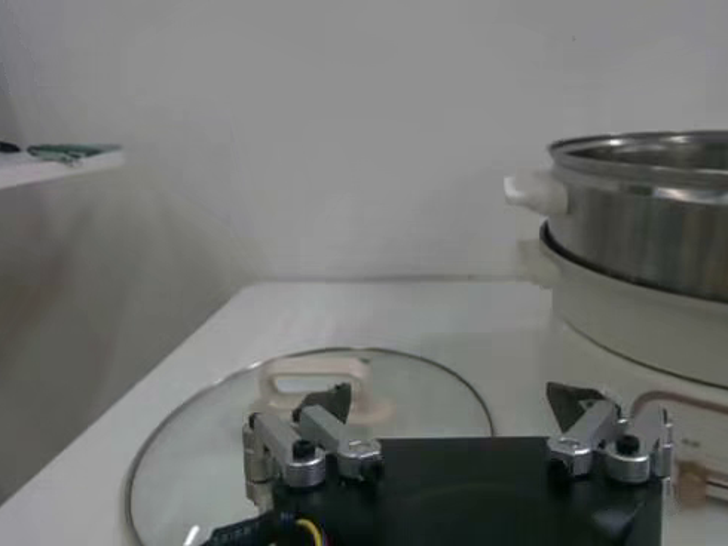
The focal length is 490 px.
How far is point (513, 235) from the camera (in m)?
0.711
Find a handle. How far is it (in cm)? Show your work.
Pixel: (534, 190)
Edge pixels: (505, 193), (566, 193)
Span in the image = 566 − 505 = 61 px
Real span ≈ 4.4 cm
Depth = focal length × real span ÷ span in the image = 490 × 4.4 ÷ 61 = 35.3 cm
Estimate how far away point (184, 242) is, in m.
0.740
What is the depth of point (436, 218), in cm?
70.9
